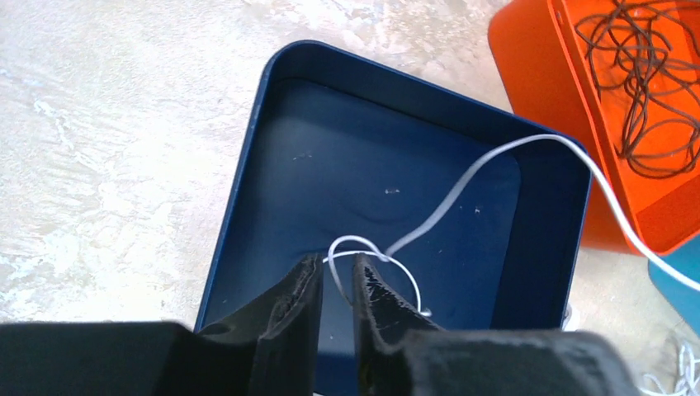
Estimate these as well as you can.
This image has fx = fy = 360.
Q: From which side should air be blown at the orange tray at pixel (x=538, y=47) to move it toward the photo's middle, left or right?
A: right
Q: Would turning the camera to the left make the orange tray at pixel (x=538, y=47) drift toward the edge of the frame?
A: yes
